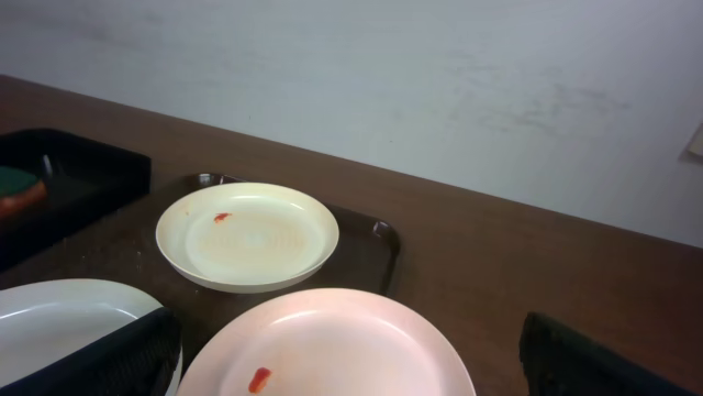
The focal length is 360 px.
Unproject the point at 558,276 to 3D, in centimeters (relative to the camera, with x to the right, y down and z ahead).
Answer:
(25.9, 9.9, 43.6)

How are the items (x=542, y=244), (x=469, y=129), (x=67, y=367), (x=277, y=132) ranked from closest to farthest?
(x=67, y=367), (x=542, y=244), (x=469, y=129), (x=277, y=132)

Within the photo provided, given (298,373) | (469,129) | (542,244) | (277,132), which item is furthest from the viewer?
(277,132)

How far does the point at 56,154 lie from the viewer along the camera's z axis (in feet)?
1.550

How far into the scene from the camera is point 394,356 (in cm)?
28.6

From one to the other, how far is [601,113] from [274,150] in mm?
520

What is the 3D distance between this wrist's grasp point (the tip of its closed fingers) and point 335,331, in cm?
21.4

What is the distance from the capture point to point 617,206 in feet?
1.873

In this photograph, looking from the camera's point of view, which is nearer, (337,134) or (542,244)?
(542,244)

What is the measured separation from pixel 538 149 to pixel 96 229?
607 mm

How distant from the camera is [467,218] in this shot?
0.529 meters

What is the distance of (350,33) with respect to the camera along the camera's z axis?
55.9 centimetres

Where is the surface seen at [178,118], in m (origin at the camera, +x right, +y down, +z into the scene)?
(-0.334, -0.154, 0.699)

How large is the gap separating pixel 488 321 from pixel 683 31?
461 millimetres

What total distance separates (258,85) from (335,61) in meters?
0.149

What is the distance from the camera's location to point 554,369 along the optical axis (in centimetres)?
7.9

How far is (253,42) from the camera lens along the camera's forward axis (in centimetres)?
60.2

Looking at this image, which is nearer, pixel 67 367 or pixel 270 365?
pixel 67 367

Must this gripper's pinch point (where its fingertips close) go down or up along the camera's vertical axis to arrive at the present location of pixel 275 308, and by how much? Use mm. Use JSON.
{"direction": "down", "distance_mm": 57}

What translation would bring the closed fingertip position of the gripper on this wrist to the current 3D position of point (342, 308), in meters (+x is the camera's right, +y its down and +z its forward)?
(-0.005, 0.060, 0.208)

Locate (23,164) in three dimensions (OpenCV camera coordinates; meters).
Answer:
(-0.417, -0.041, 0.454)

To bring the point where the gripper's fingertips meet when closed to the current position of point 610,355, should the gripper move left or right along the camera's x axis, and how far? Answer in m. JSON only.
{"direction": "right", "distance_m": 0.050}

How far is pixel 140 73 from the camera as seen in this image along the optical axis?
67.9 centimetres

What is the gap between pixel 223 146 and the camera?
0.618 meters

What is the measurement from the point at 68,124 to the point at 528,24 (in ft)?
2.430

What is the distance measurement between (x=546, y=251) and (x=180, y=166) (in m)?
0.535

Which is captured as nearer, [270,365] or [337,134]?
[270,365]
